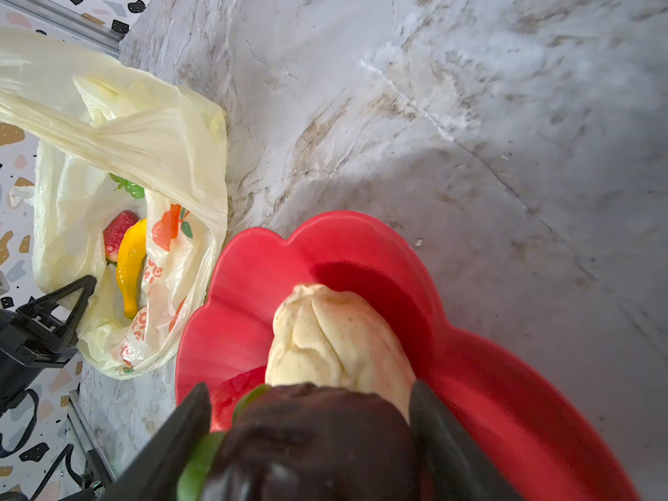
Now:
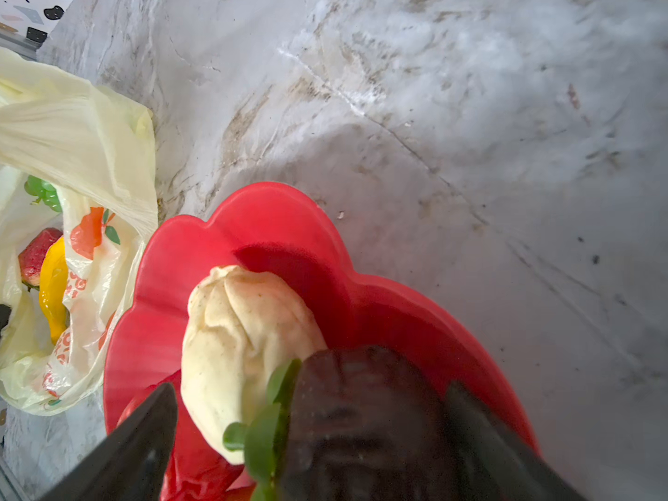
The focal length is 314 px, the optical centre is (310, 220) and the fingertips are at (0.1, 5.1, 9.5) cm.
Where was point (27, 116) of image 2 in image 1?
[130, 128]
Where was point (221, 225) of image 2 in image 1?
[301, 244]
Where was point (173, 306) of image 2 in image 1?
[245, 309]
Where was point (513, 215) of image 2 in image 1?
[630, 276]
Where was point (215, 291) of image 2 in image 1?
[303, 311]
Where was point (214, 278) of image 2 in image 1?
[299, 296]
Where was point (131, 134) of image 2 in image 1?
[207, 135]
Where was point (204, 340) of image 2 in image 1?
[296, 361]
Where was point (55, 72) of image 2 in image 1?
[146, 77]
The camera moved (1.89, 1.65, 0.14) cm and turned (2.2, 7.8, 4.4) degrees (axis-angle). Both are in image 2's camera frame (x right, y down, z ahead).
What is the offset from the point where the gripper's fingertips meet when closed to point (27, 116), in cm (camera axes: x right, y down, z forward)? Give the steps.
Match in image 1: (130, 128)
Lens distortion: small
Without the rotation = (130, 128) rotated by (-2.2, -7.8, -4.4) degrees = (63, 150)
Parallax in x = 63 - 27 = 36 px
Pixels from centre = 63 - 310 = -247 px
Depth = (focal length * move right - pixels from centre * move ahead) / parallax = (314 * 1.89 - (-247) * 0.14) / 36 = (593.46 - (-34.58)) / 36 = 628.04 / 36 = 17.4 cm
Right of the camera ≈ -15.8 cm
Down from the camera ≈ -5.4 cm
From the fingertips = (right, down, depth) - fingertips = (-15.8, -5.4, 17.4) - (0.1, 5.1, 9.5) = (-15.9, -10.5, 7.9) cm
Would closing now pinch that exact spot? no
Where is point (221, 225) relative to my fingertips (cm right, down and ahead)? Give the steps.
Match in image 1: (301, 244)
Lens distortion: small
Without the rotation = (301, 244) rotated by (-2.2, -7.8, -4.4) degrees = (260, 259)
Parallax in x = 260 - 221 = 39 px
Pixels from centre = 260 - 310 = -50 px
Depth = (focal length * move right - pixels from centre * move ahead) / parallax = (314 * 1.89 - (-50) * 0.14) / 39 = (593.46 - (-7)) / 39 = 600.46 / 39 = 15.4 cm
Right of the camera = (x - centre x) * depth / focal length = (221 - 310) * 15.4 / 314 = -4.4 cm
Down from the camera = (y - centre y) * depth / focal length = (225 - 220) * 15.4 / 314 = 0.2 cm
From the fingertips = (right, down, depth) - fingertips = (-4.4, 0.2, 15.4) - (0.1, 5.1, 9.5) = (-4.5, -4.9, 5.9) cm
Would closing now pinch that exact spot? no
